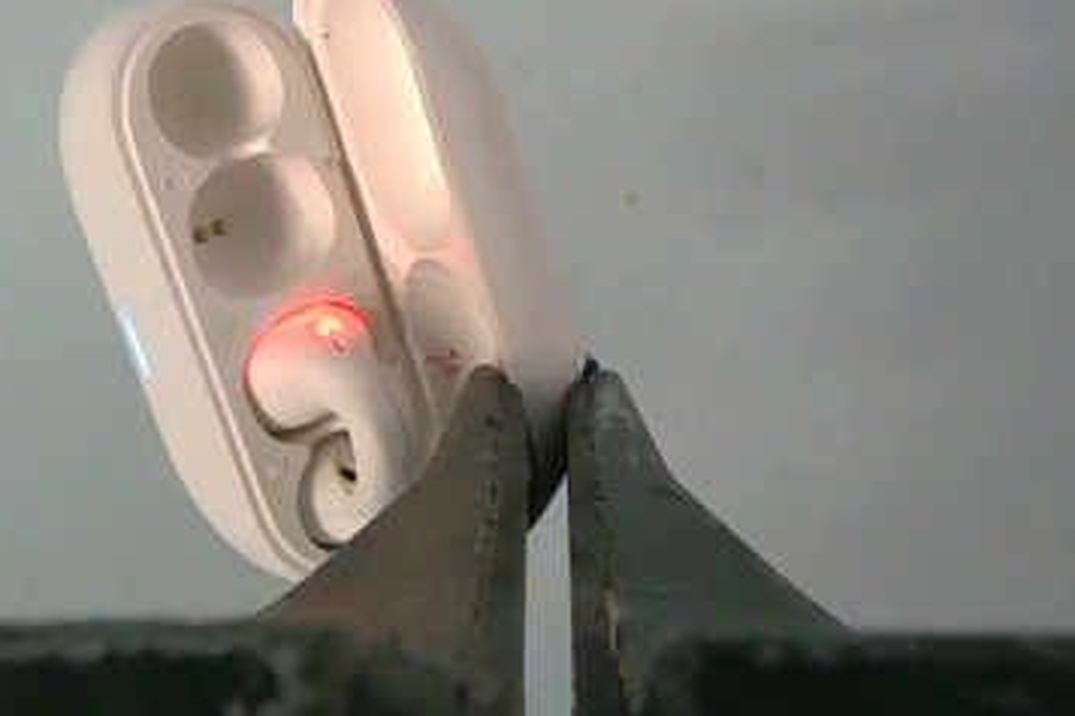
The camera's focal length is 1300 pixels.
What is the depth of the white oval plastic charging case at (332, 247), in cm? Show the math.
Physical size ~ 4.6 cm
Opposite edges: (124, 328), (524, 174)
Size in the image = sqrt((524 - 124)**2 + (328 - 174)**2) = 429 px
Depth = focal length * physical size / size in the image = 1300 * 4.6 / 429 = 13.9 cm
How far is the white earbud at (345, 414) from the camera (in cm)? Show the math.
Physical size ~ 1.2 cm
Opposite edges: (291, 439), (392, 393)
Size in the image = sqrt((392 - 291)**2 + (439 - 393)**2) = 111 px
Depth = focal length * physical size / size in the image = 1300 * 1.2 / 111 = 14.1 cm
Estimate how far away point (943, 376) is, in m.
0.509
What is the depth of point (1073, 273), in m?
0.544
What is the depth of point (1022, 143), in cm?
52.3
